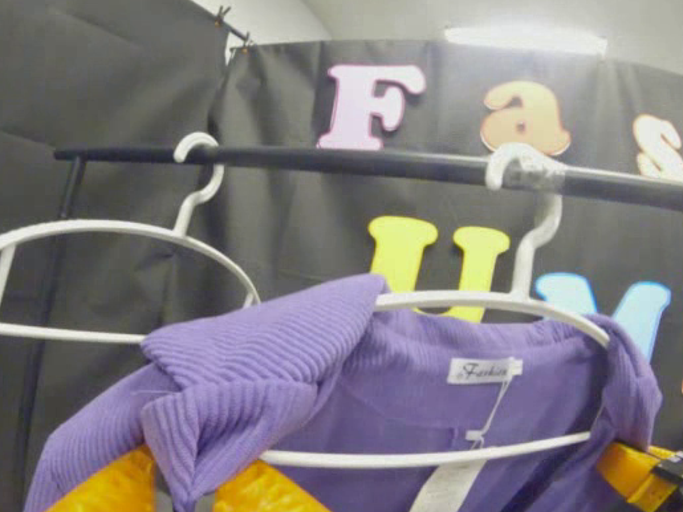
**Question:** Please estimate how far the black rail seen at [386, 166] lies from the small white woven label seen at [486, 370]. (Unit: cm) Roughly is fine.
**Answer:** 16 centimetres

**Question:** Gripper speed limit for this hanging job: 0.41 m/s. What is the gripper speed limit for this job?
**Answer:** 0.41 m/s

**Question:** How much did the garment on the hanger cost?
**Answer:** I can't tell its price from the photo.

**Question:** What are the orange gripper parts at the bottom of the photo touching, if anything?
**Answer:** They appear to be touching the purple ribbed garment.

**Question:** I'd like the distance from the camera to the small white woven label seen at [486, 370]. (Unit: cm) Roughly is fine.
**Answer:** 25 centimetres

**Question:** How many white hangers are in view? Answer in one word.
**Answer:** Two

